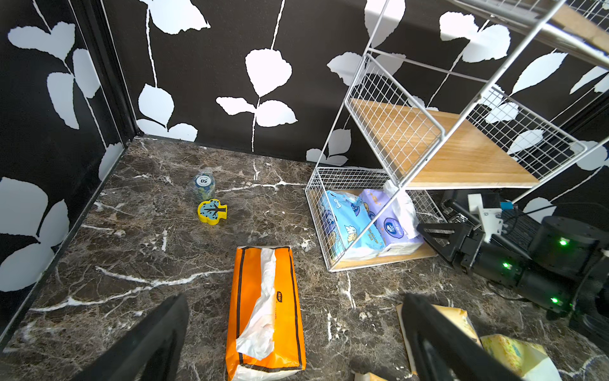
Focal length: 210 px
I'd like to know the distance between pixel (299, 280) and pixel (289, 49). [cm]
43.0 centimetres
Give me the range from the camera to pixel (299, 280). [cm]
40.0 centimetres
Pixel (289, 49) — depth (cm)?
43.9 centimetres
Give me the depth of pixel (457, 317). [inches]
15.0 inches
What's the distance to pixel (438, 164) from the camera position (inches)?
11.9 inches
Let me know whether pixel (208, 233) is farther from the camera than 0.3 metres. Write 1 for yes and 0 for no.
1
